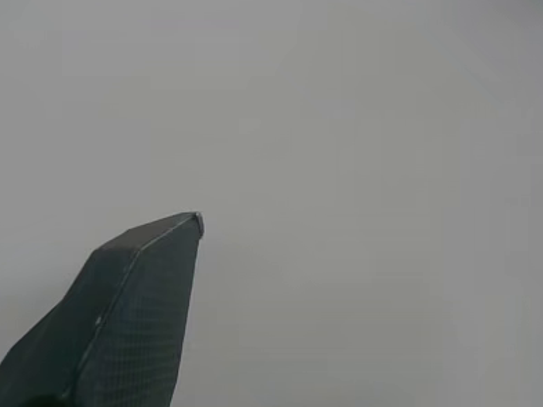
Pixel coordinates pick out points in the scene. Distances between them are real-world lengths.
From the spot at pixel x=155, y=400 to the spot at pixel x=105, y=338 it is 18mm.
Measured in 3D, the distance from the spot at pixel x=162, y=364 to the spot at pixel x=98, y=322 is 19mm.
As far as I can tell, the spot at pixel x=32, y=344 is 65mm from the camera.
